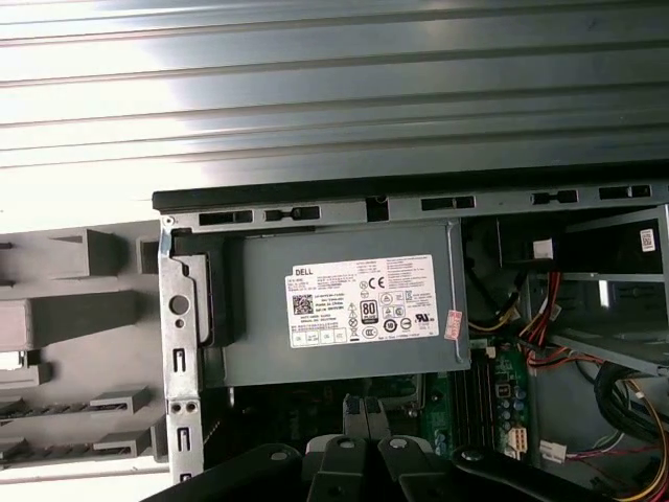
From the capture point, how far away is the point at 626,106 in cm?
38.2

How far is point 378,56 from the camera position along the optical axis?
383mm

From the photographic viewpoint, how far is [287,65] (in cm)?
38.2

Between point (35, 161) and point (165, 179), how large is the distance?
0.124 m

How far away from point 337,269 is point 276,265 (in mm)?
32

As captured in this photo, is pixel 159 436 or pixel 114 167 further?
pixel 114 167

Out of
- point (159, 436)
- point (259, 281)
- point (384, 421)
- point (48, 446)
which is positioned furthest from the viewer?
point (48, 446)

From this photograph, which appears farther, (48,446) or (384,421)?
(48,446)

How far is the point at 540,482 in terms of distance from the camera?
90mm

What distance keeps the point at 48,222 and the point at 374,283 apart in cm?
33.0

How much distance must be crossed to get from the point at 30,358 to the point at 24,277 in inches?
2.83

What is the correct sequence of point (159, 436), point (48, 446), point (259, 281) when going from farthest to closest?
point (48, 446) > point (159, 436) > point (259, 281)

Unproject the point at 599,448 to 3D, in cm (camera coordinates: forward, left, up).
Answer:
(35.8, -23.2, -16.7)

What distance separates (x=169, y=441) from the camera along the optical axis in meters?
0.197

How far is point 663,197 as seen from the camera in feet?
0.691

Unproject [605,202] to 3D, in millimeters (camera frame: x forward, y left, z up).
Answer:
(210, -139, 28)

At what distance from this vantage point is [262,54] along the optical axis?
0.382m

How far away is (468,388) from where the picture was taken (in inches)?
13.76

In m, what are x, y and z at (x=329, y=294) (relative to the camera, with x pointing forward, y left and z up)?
(0.216, 0.002, -0.020)

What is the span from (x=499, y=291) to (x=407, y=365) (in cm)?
18.9

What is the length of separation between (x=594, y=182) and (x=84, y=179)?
15.84 inches

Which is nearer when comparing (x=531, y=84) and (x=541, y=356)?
(x=541, y=356)

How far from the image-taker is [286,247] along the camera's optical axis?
0.216m
